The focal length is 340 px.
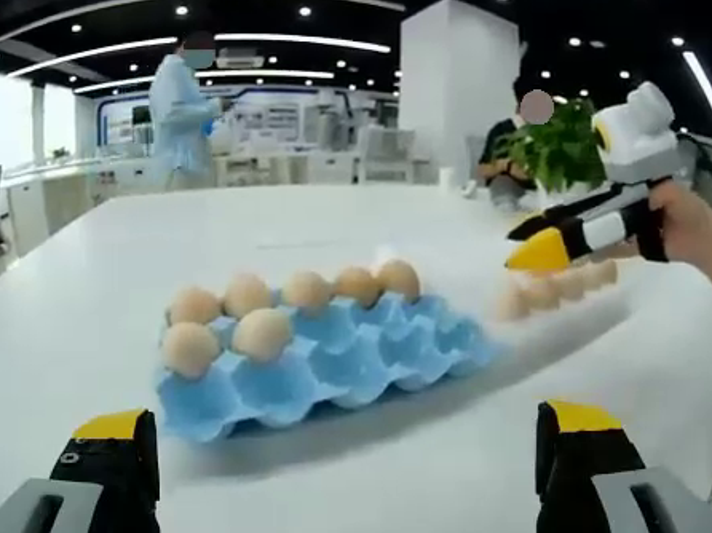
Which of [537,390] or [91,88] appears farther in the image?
[91,88]

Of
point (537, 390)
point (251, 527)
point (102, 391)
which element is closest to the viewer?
point (251, 527)

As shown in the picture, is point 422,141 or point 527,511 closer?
point 527,511

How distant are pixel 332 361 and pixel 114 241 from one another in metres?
0.52

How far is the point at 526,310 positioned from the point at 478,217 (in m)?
0.56

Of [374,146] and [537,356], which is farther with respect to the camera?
[374,146]

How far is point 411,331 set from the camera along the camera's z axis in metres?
0.25

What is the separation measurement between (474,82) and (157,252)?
371.3 centimetres

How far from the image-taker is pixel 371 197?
977 mm

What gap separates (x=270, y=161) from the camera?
2.92 metres

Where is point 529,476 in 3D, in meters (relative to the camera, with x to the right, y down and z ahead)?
(0.106, 0.127, 0.157)

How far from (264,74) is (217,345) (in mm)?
6601

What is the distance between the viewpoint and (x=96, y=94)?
4736mm

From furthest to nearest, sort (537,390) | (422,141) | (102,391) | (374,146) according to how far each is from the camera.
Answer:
(422,141) → (374,146) → (537,390) → (102,391)

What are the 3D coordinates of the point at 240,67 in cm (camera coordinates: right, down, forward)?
(-211.9, -367.7, 524.8)

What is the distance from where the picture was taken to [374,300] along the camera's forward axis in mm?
295

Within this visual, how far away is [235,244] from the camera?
20.34 inches

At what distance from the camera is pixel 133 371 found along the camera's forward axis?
0.22 metres

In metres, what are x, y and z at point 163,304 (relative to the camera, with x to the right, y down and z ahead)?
(-0.207, 0.043, 0.324)

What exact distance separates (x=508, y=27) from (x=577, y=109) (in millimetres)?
3663

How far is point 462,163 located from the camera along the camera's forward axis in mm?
3438

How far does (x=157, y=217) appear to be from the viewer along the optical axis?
26.23 inches
